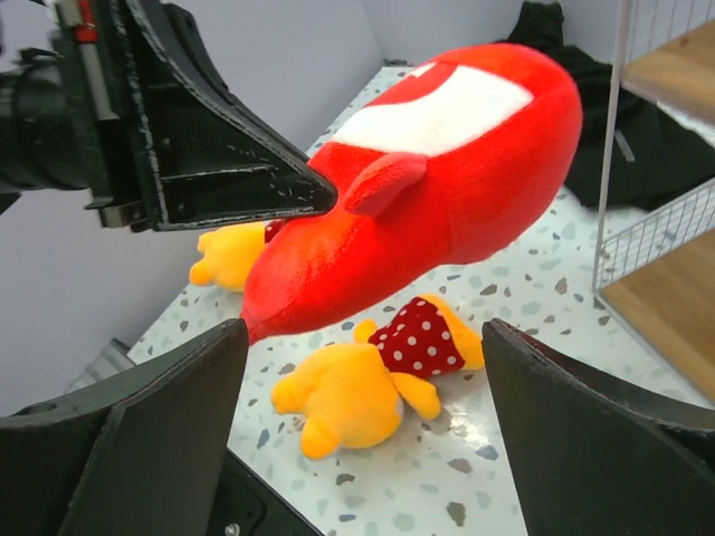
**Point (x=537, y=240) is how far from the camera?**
about 503 mm

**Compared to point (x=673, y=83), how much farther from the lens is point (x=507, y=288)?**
about 250 mm

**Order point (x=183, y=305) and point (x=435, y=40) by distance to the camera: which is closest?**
point (x=183, y=305)

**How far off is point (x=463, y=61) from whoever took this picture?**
about 203 mm

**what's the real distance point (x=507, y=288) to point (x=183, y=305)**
about 466 mm

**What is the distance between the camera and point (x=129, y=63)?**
about 178 mm

